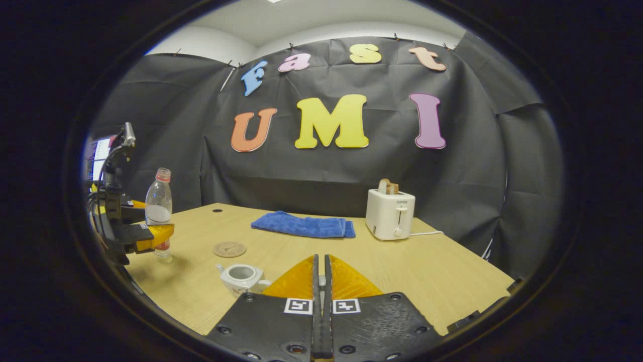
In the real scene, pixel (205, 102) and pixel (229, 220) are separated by 96.4 cm, point to point.
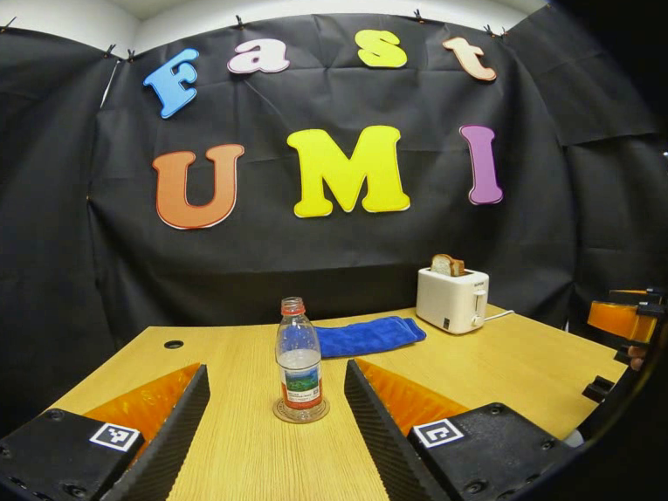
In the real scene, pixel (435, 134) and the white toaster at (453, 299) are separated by 55.5 cm, point to point.
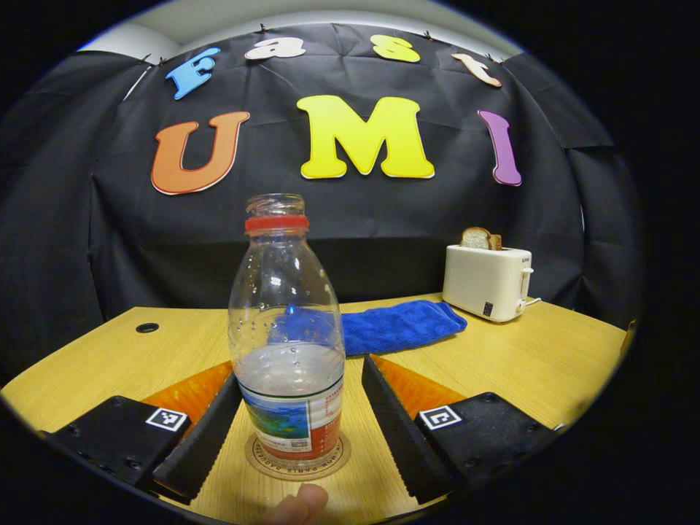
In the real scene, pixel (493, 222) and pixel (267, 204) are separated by 65.6 cm, point to point.
